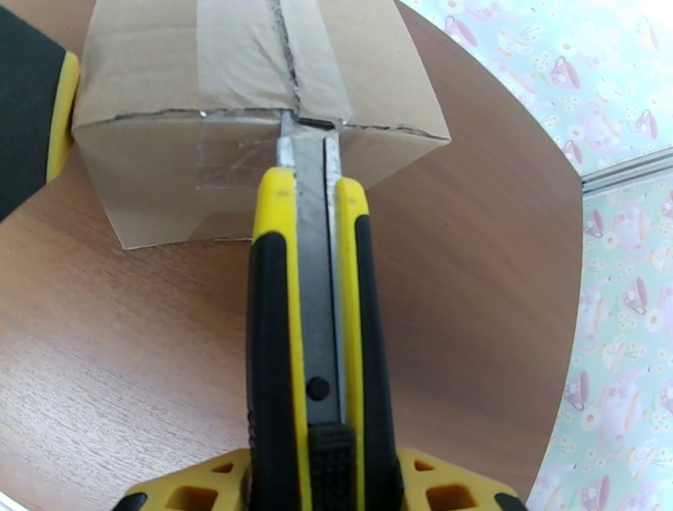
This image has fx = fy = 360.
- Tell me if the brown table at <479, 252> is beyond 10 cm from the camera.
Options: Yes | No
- Yes
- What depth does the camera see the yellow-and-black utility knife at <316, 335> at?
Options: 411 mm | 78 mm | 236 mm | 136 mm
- 78 mm
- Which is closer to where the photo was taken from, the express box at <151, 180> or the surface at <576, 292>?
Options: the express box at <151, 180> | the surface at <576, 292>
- the express box at <151, 180>
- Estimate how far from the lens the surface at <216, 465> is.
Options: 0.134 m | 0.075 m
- 0.075 m
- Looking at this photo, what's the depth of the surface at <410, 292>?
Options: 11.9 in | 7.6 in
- 11.9 in
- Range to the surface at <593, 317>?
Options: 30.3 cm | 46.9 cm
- 46.9 cm
